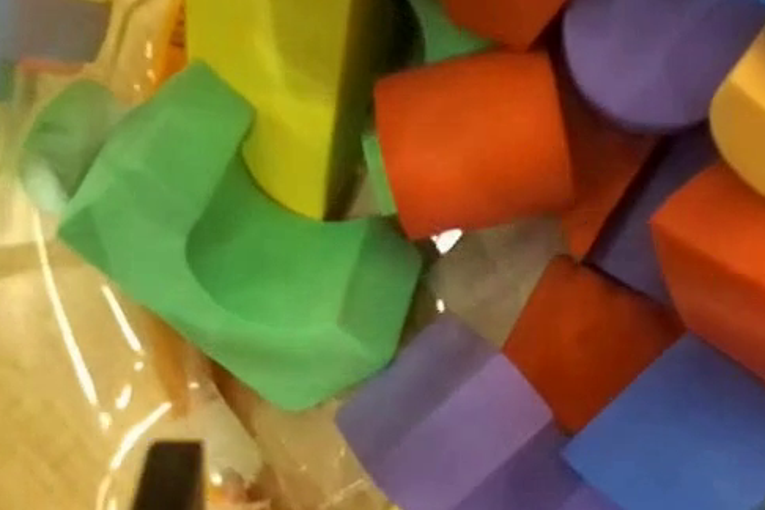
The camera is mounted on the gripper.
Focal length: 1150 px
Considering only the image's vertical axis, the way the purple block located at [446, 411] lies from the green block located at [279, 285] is down.
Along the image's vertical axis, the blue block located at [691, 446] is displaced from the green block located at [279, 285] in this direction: down.
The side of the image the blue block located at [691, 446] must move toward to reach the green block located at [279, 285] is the left.
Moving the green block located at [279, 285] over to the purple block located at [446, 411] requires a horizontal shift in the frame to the right.
